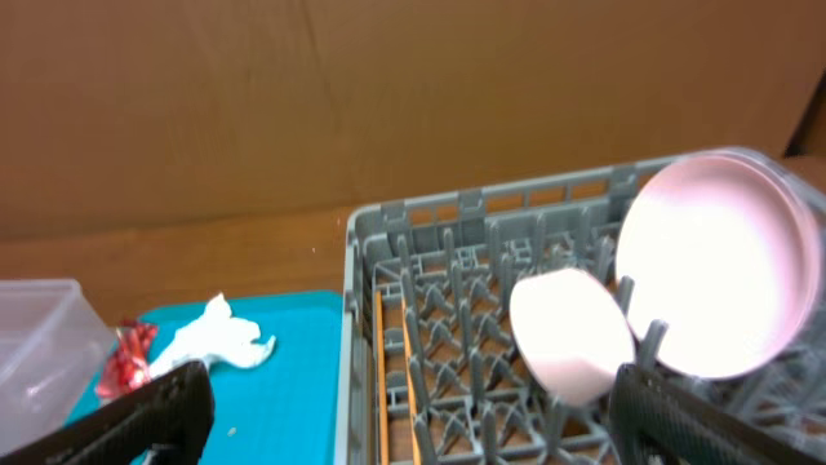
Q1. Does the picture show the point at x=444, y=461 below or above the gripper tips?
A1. Below.

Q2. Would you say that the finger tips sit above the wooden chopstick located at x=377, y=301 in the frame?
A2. No.

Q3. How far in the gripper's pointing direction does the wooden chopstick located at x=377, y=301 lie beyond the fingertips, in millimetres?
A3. 344 millimetres.

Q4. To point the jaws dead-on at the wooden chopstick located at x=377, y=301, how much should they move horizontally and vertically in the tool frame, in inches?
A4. 1.6 inches to the left, 8.3 inches down.

